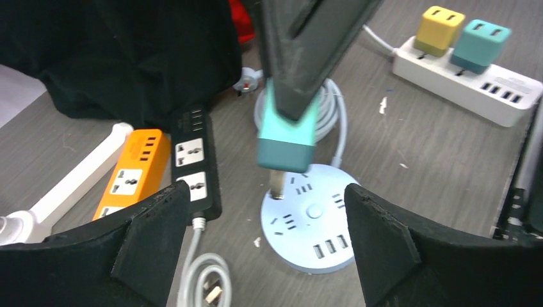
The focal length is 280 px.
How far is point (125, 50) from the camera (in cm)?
35.2
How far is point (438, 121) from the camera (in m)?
0.332
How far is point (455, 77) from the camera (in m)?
0.323
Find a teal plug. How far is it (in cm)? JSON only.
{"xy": [287, 137], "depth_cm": 12.5}
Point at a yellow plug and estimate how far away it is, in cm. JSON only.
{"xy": [442, 20], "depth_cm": 31.1}
